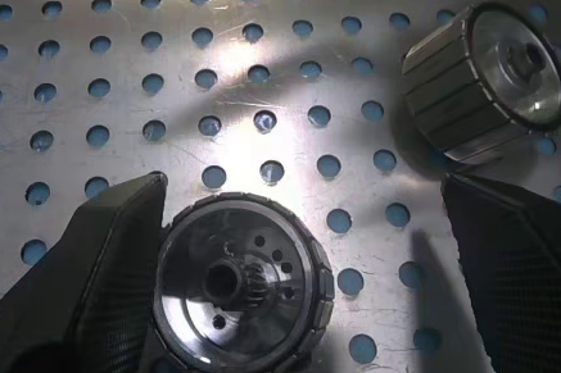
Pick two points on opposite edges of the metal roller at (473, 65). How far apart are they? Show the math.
Actual span ≈ 3.2 cm
Opposite edges: (452, 20), (511, 144)
Apparent span = √((511 - 452)² + (144 - 20)²) = 137 px
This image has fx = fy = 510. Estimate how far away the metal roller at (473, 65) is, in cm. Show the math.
Depth = focal length × actual span / apparent span = 510 × 3.2 / 137 = 11.9 cm
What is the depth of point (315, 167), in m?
0.131
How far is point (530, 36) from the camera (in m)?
0.122
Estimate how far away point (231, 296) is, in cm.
9.1
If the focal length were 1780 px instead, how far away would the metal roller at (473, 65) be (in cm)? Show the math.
Depth = focal length × actual span / apparent span = 1780 × 3.2 / 137 = 41.6 cm
